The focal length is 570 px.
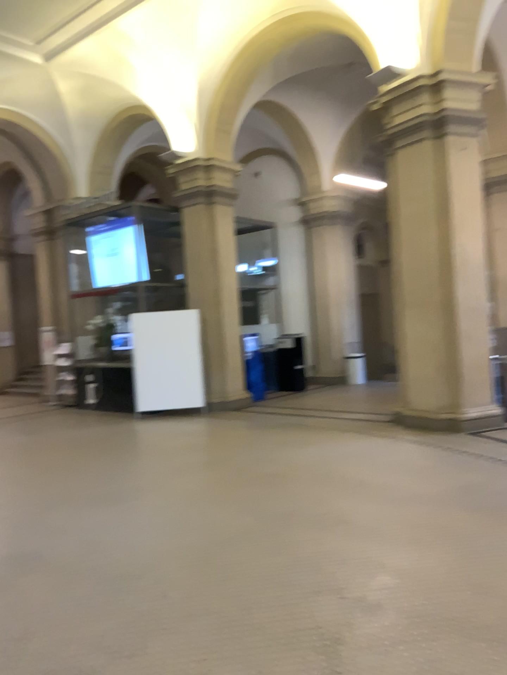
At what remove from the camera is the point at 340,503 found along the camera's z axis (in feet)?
15.3

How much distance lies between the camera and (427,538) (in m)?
3.95

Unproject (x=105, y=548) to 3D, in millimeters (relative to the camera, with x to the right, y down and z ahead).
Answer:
(-1063, 1583, 4098)

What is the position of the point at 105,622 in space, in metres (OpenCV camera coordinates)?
(-0.80, 1.60, 3.09)

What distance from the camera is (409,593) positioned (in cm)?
320

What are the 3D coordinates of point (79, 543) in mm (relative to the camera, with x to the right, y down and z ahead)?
(-1293, 1594, 4227)

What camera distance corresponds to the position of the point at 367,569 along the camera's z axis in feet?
11.5

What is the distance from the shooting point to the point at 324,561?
3.65 meters

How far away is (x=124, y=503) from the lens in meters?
4.98

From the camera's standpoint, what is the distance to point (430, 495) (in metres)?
4.78

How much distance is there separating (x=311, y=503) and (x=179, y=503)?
1137mm

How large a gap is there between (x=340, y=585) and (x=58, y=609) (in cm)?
165

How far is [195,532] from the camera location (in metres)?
4.25

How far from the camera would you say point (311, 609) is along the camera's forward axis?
308 cm
